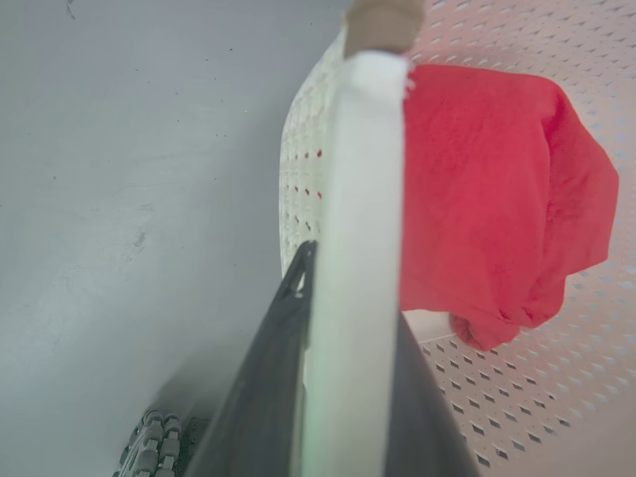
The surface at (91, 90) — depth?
36.9 cm

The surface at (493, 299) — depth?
21.3 cm

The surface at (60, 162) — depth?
37.4 cm

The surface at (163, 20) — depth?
37.0 cm

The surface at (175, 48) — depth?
37.8 cm

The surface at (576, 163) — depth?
19.9 cm

